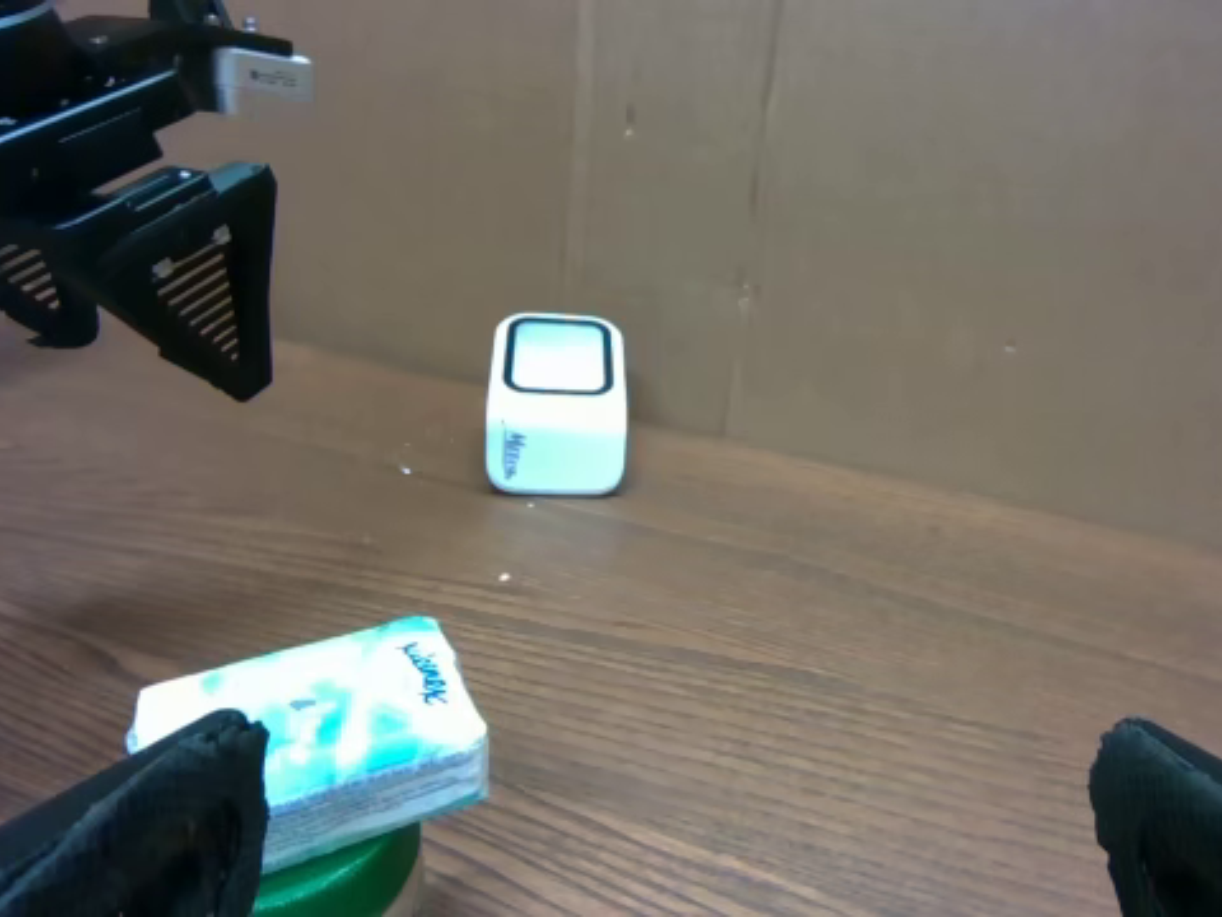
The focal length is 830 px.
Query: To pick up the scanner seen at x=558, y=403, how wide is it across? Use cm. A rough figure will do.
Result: 9 cm
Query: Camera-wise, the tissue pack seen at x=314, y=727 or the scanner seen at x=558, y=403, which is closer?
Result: The tissue pack
